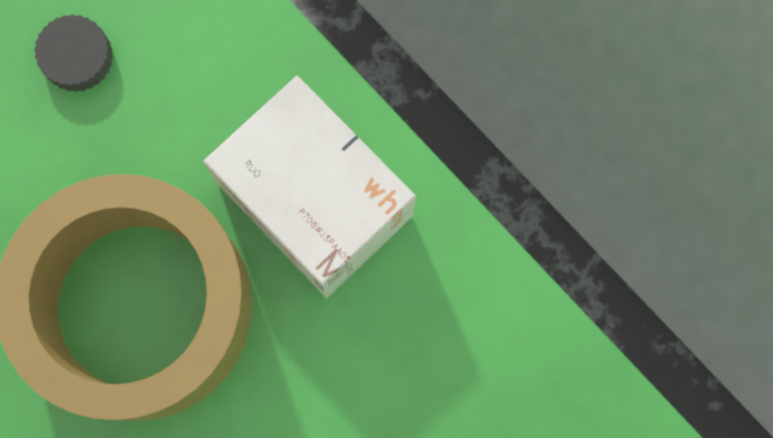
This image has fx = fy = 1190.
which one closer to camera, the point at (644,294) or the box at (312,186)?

the box at (312,186)

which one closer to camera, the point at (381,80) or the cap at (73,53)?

the cap at (73,53)

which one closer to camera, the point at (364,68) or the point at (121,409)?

the point at (121,409)

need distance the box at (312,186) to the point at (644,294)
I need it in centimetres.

~104.0 centimeters

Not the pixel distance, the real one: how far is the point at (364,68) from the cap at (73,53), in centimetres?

~101.2 centimeters

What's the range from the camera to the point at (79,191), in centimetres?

~51.6 centimeters

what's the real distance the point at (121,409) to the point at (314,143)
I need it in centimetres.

~13.9 centimeters

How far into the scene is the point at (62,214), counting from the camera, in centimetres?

~51.4 centimeters

